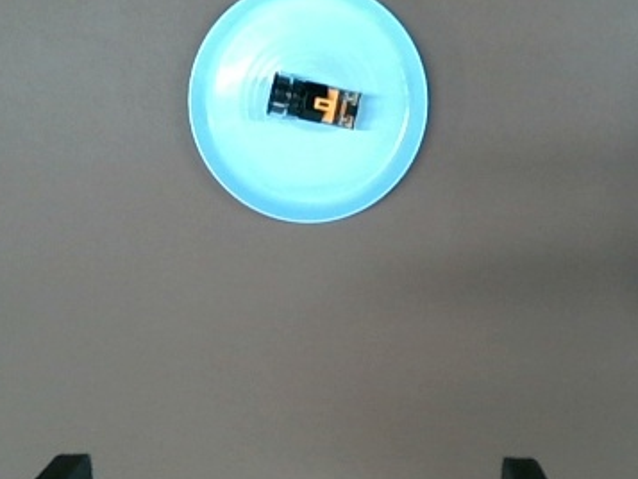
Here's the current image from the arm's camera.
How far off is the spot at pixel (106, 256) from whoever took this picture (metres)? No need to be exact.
0.59
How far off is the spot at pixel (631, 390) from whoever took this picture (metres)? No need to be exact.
0.59
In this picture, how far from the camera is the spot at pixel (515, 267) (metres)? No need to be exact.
0.57
